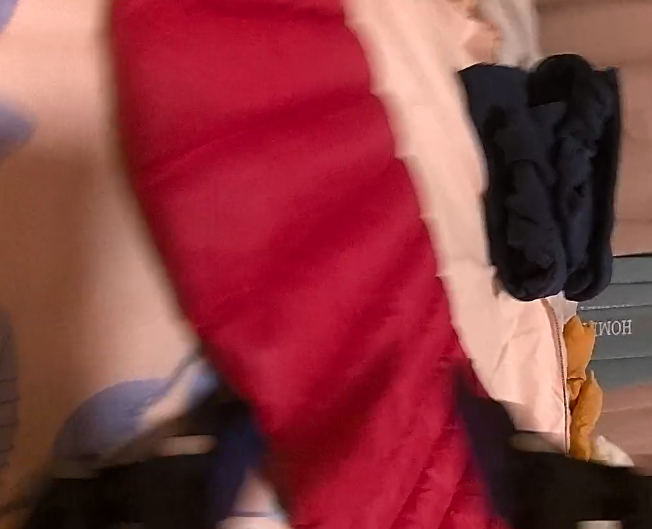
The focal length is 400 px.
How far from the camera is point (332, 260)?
142 mm

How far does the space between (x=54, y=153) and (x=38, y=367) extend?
0.054m

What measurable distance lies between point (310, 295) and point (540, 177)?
404 millimetres

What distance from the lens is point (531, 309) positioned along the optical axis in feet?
1.628

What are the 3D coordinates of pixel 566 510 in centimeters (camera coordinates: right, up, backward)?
(4.3, -4.6, -5.3)

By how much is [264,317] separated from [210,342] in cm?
1.7

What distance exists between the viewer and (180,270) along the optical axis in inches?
4.05

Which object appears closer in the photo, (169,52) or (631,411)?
(169,52)

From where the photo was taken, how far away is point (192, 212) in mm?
102

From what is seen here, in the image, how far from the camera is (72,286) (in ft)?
0.286

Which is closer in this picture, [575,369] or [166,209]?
[166,209]

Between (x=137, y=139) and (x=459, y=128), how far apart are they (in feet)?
1.279

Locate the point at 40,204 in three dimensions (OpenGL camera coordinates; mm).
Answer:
(-73, 15, -80)

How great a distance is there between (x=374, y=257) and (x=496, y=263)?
334mm

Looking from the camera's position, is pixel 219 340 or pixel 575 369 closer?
pixel 219 340

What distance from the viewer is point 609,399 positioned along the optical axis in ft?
3.471

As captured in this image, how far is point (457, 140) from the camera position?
0.400 meters

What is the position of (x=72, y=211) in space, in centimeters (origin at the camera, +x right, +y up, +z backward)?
(-6.7, 1.4, -8.8)

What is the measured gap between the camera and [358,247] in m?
0.156

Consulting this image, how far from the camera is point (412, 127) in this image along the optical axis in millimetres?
302

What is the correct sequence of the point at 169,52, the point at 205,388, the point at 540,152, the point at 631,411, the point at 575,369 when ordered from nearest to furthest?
1. the point at 169,52
2. the point at 205,388
3. the point at 540,152
4. the point at 575,369
5. the point at 631,411

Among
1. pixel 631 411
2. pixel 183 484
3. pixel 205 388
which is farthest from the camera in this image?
pixel 631 411

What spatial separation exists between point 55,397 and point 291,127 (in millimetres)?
113
